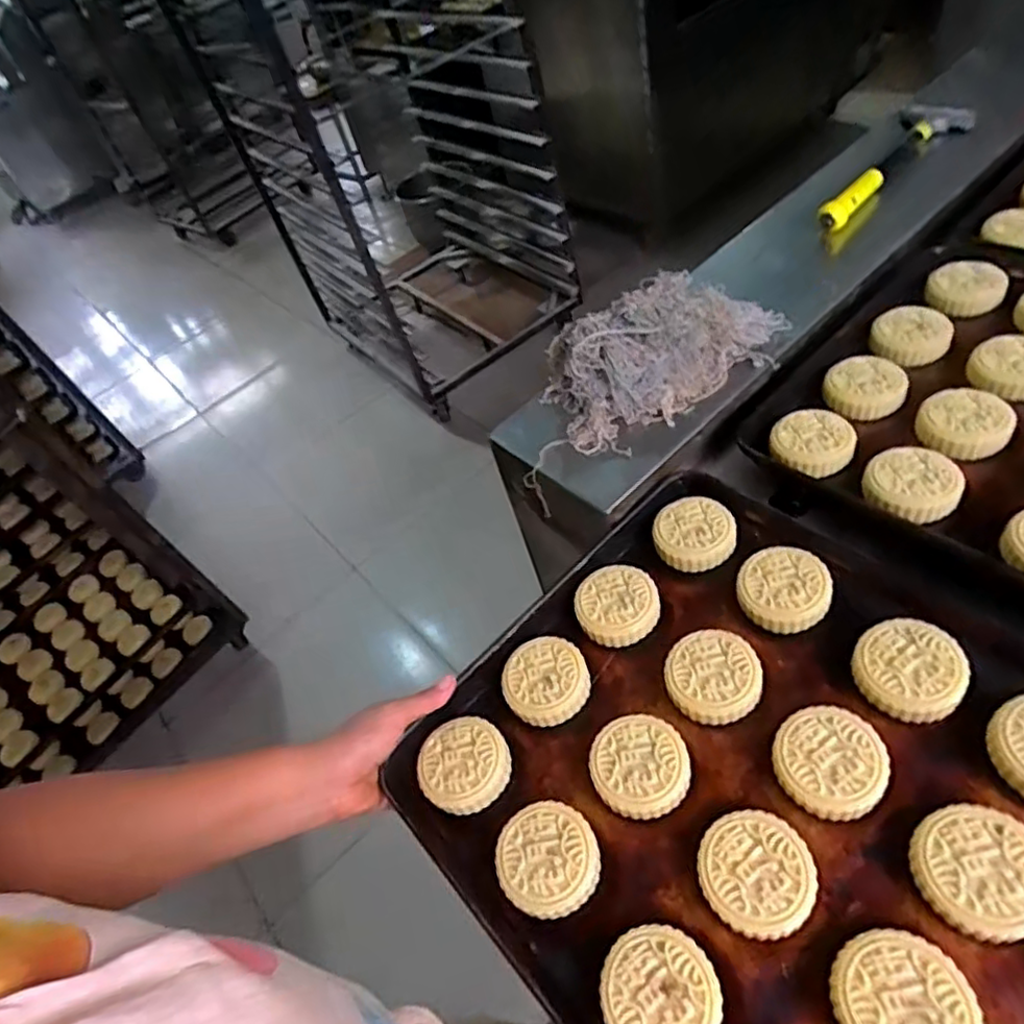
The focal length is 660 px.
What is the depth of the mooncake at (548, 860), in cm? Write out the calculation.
Edge pixels: (548, 800), (547, 920)
Actual span ~ 8.7 cm
Span in pixels = sqrt((548 - 547)**2 + (920 - 800)**2) = 120 px
Depth = focal length * actual span / span in pixels = 660 * 8.7 / 120 = 47.8 cm
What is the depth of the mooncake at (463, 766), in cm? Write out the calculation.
Edge pixels: (465, 716), (465, 816)
Actual span ~ 8.0 cm
Span in pixels = 816 - 716 = 100 px
Depth = focal length * actual span / span in pixels = 660 * 8.0 / 100 = 52.8 cm
